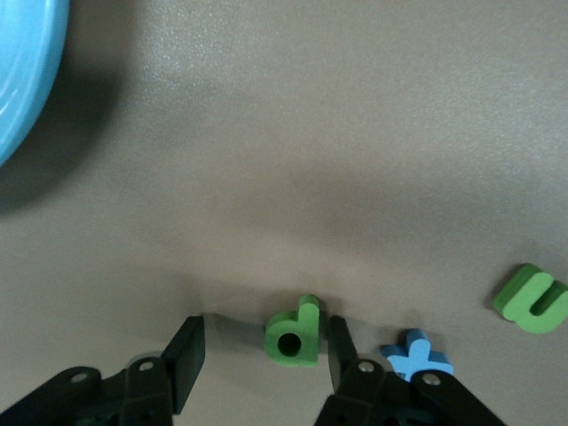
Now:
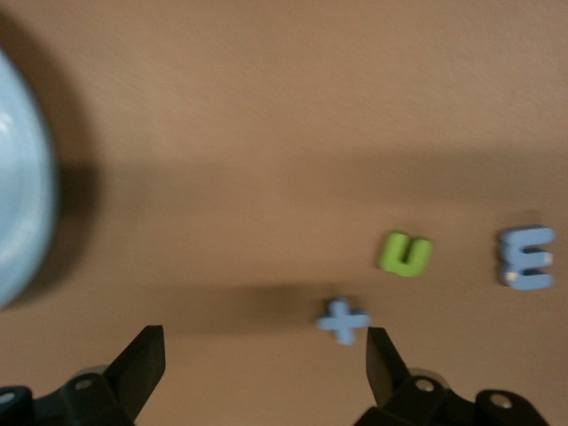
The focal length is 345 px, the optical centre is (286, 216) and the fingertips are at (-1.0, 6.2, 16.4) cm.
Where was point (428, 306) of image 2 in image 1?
[531, 374]
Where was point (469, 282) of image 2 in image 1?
out of view
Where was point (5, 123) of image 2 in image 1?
out of view
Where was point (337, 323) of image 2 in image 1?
[406, 364]
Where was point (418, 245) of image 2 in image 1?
[562, 296]
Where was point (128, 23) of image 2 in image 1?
out of view
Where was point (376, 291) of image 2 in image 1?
[472, 337]
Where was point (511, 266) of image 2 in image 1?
out of view
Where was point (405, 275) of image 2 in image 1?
[524, 328]
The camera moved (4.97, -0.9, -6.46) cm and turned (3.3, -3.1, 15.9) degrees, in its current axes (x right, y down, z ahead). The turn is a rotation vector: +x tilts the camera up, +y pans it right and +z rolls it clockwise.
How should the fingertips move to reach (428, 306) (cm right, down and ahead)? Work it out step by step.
Match in image 1: (531, 374)
Lens distortion: small
Corrected for the turn = (531, 374) rotated by (-3.3, 3.1, -15.9) degrees = (606, 324)
Parallax in x = 606 − 428 = 178 px
Pixels from centre = 606 − 286 = 320 px
Depth = (focal length × move right − pixels from centre × move ahead) / parallax = (345 × 4.97 − 320 × (-6.46)) / 178 = (1714.65 − (-2067.2)) / 178 = 3781.85 / 178 = 21.2 cm
Right of the camera = (x − centre x) × depth / focal length = (428 − 286) × 21.2 / 345 = 8.7 cm
Down from the camera = (y − centre y) × depth / focal length = (306 − 216) × 21.2 / 345 = 5.5 cm
From the fingertips = (right, down, depth) − fingertips = (8.7, 5.5, 21.2) − (-1.0, 6.2, 16.4) = (9.7, -0.7, 4.8) cm
Is that point where the fingertips would close? no
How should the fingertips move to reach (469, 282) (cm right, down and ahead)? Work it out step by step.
Match in image 1: out of view, so can't triangulate
Depth by eye ≈ 20.7 cm
Right of the camera = (x − centre x) × depth / focal length = (469 − 286) × 20.7 / 345 = 11.0 cm
Down from the camera = (y − centre y) × depth / focal length = (282 − 216) × 20.7 / 345 = 4.0 cm
From the fingertips = (right, down, depth) − fingertips = (11.0, 4.0, 20.7) − (-1.0, 6.2, 16.4) = (12.0, -2.2, 4.3) cm
Is that point where the fingertips would close? no
